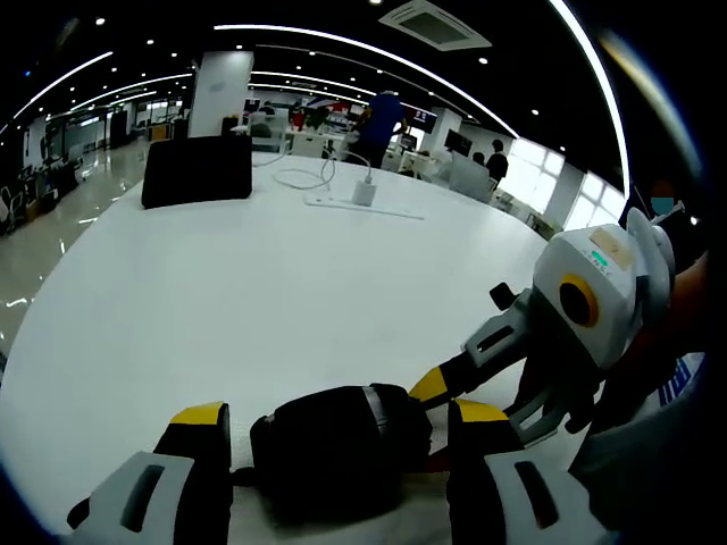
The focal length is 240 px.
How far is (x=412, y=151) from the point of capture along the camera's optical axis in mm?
3404

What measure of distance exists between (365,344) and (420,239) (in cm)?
31.1

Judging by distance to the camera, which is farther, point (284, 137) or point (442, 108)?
point (442, 108)

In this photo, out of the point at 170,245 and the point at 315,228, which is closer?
the point at 170,245

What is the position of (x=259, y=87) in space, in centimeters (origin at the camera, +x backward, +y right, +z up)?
(-428.8, -229.9, 508.4)

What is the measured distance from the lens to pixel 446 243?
0.487 meters

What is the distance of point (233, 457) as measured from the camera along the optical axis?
113mm

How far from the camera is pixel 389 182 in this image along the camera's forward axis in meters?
0.848

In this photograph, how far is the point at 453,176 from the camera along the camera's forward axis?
1387 millimetres

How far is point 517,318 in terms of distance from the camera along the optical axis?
0.453 ft

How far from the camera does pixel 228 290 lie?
0.227 m

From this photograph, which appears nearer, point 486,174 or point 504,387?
point 504,387

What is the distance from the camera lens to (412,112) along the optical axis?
2817 millimetres

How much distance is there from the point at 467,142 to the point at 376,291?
4183 millimetres

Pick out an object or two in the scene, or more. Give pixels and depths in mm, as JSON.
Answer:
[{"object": "tape measure", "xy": [331, 455], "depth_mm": 65}]

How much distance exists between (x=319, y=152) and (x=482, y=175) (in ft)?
6.986

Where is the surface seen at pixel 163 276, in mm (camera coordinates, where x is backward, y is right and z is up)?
(-212, -209, 12)

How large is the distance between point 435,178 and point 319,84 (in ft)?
17.991
